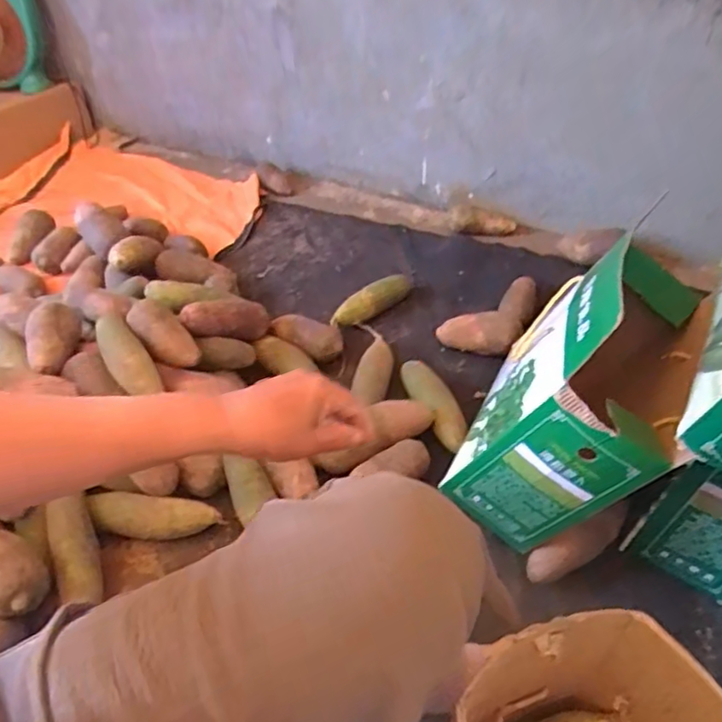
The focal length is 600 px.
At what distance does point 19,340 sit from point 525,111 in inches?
39.38

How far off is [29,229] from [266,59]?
64.7cm

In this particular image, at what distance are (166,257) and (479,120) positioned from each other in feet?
2.25

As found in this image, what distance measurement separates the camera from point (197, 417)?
1.304 ft

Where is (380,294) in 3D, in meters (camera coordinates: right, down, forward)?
(0.036, -0.125, 1.144)

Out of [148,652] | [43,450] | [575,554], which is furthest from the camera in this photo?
[575,554]

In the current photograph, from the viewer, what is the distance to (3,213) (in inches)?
55.53

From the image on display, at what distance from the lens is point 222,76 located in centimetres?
143.5

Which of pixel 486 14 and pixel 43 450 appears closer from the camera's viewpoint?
pixel 43 450

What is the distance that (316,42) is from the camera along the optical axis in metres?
1.42

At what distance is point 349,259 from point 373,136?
0.988ft

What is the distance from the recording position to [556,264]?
1199mm

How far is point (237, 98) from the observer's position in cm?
147.6

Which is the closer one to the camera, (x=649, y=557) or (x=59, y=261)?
(x=649, y=557)

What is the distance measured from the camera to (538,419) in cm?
63.5

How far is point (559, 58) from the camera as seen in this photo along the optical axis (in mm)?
1081

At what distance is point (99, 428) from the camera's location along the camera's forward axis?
37.2 centimetres

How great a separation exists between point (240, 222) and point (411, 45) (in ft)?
1.79

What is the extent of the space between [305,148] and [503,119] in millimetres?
504

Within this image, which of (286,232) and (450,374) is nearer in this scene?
(450,374)

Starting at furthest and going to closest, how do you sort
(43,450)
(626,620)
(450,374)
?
(450,374), (626,620), (43,450)

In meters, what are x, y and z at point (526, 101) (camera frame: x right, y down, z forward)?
(0.319, -0.499, 1.159)

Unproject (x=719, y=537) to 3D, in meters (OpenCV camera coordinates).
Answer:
(0.408, 0.201, 0.687)
